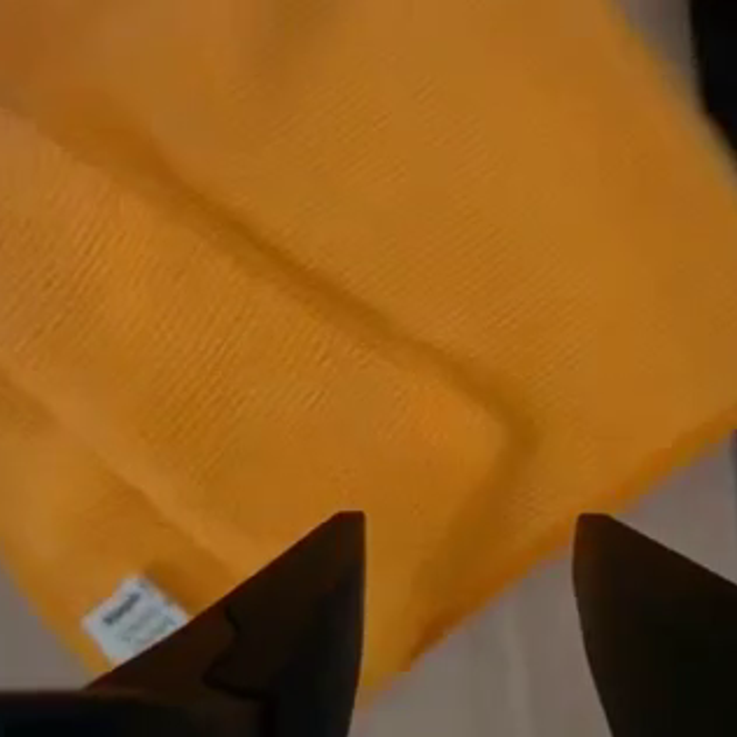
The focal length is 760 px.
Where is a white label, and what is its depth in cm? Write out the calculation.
Pixel: (138, 619)
Opposite edges: (101, 654), (162, 593)
Size in the image = √((162 - 101)² + (654 - 593)²) = 86 px
True size ≈ 1.9 cm
Depth = focal length × true size / size in the image = 760 × 1.9 / 86 = 16.8 cm
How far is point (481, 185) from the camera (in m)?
0.16
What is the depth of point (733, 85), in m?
0.17
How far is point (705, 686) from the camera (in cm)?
7.1
